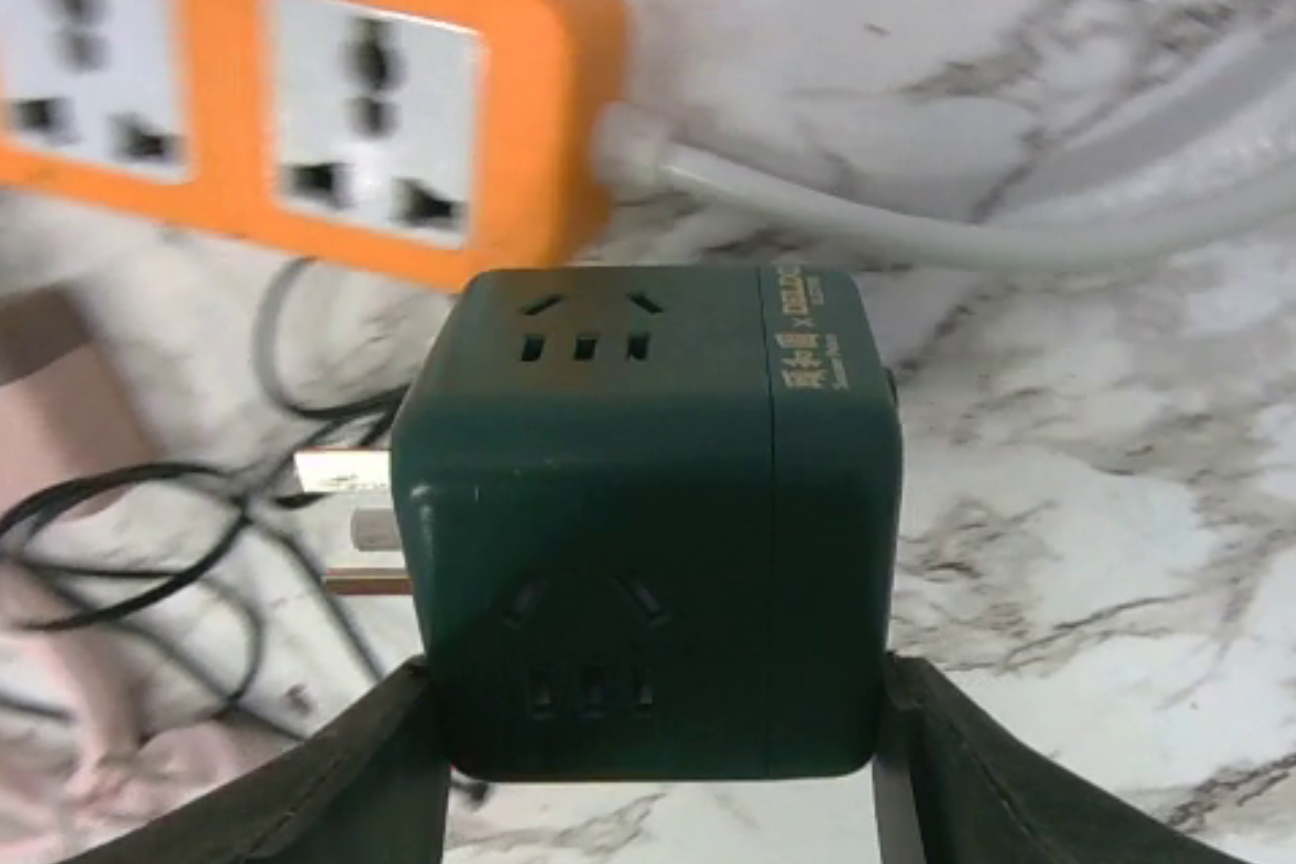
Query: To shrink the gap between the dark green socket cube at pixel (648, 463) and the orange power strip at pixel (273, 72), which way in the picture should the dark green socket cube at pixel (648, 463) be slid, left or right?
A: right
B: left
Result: B
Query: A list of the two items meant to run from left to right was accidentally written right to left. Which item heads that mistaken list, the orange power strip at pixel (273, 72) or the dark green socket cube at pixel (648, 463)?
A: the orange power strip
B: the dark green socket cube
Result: B
